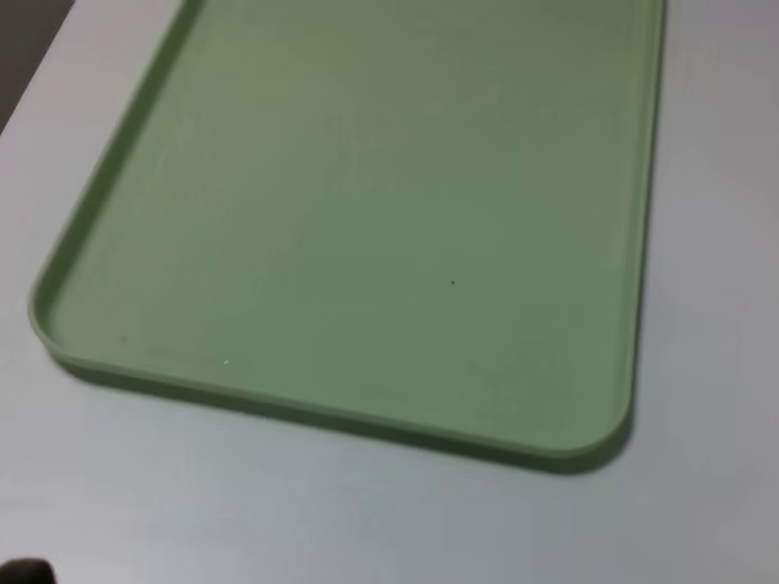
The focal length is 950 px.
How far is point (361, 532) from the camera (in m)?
0.360
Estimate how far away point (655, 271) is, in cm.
44.3
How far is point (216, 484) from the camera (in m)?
0.368
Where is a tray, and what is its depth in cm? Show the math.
Location: (359, 213)
Opposite edges: (89, 186), (644, 233)
Size in pixels = √((644 − 89)² + (233 − 186)²) = 557 px
True size ≈ 25.7 cm
Depth = focal length × true size ÷ size in pixels = 950 × 25.7 ÷ 557 = 43.8 cm
